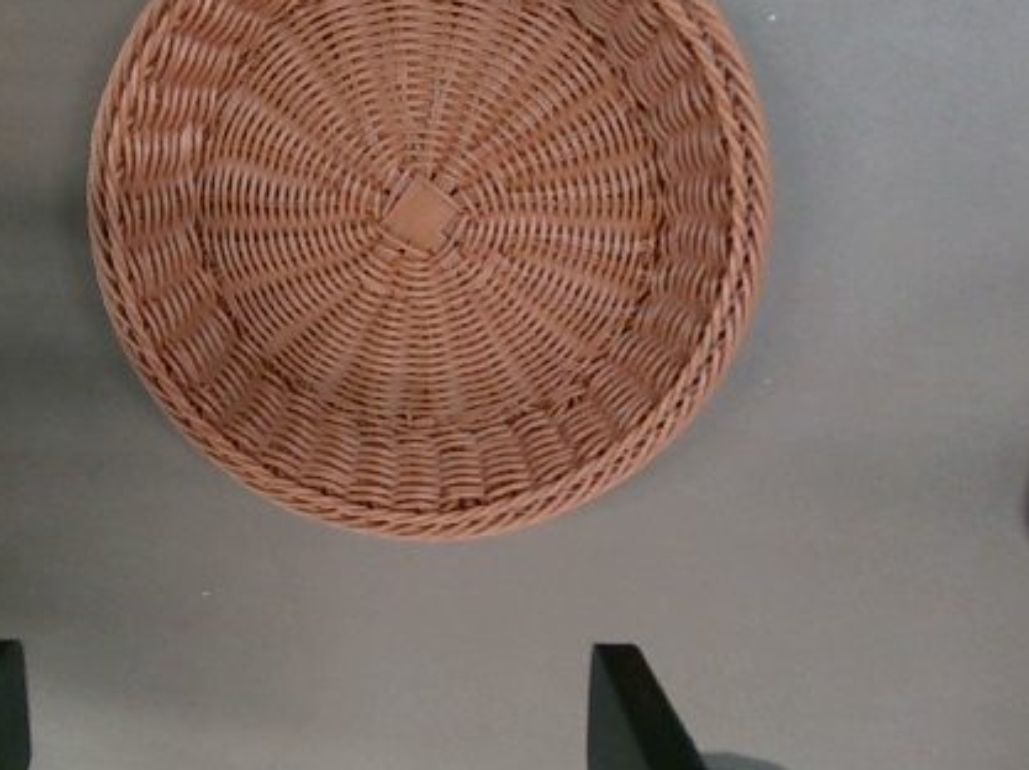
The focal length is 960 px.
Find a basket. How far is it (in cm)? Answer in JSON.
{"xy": [433, 164], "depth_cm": 44.7}
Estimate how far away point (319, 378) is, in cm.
48.5
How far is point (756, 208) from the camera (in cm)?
39.4
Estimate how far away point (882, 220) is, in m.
0.443
